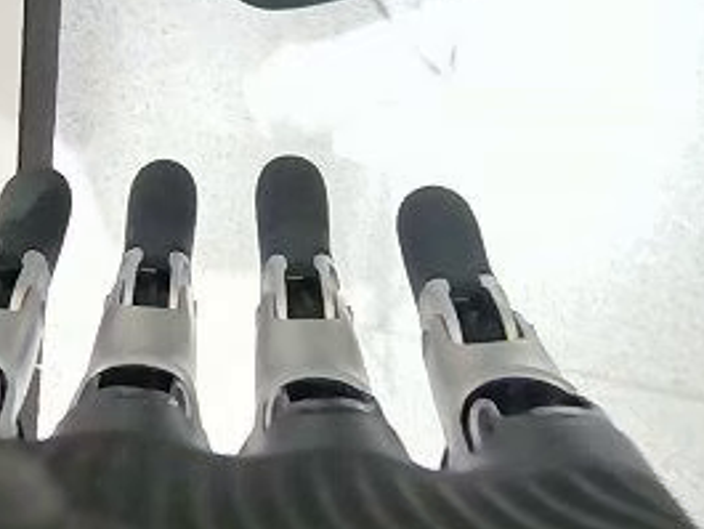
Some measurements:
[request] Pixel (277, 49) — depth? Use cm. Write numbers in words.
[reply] Fifty-two centimetres.
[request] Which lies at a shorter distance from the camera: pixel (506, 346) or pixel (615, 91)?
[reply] Pixel (506, 346).
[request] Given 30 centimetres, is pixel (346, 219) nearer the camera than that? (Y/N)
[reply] N.
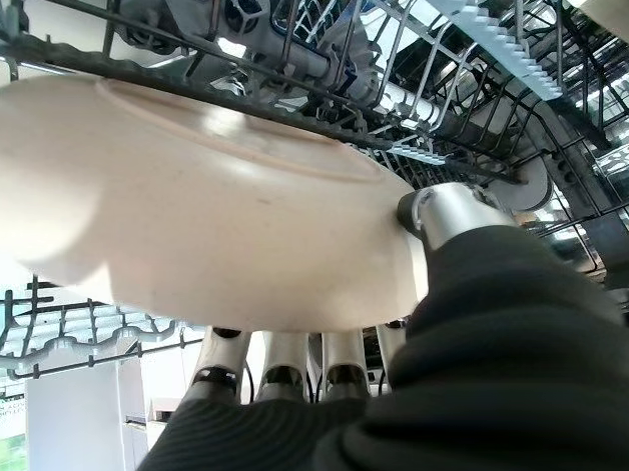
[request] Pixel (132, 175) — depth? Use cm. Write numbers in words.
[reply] Seven centimetres.
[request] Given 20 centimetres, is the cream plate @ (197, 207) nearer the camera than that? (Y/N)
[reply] Y.
